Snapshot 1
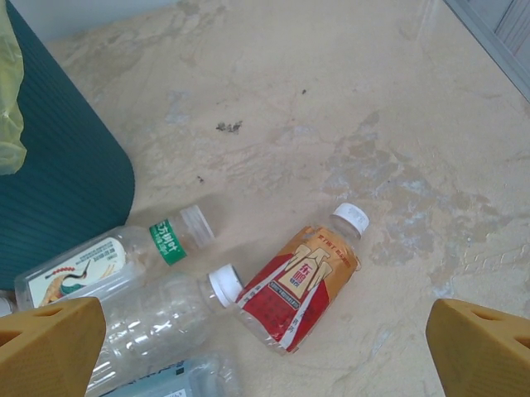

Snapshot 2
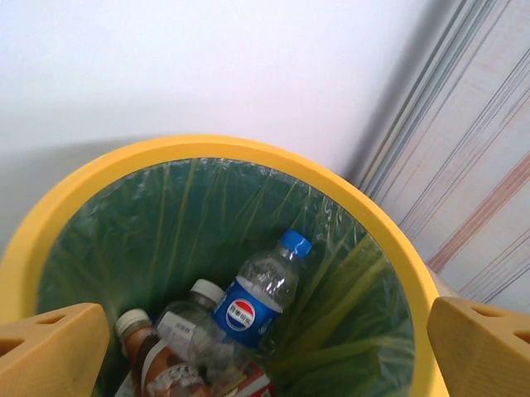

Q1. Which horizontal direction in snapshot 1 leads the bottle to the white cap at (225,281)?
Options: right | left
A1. right

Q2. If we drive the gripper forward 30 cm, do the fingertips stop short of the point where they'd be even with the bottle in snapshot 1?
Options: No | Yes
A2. No

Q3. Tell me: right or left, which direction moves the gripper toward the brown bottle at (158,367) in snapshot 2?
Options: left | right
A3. left

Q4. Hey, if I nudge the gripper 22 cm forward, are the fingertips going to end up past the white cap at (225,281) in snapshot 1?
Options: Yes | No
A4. Yes

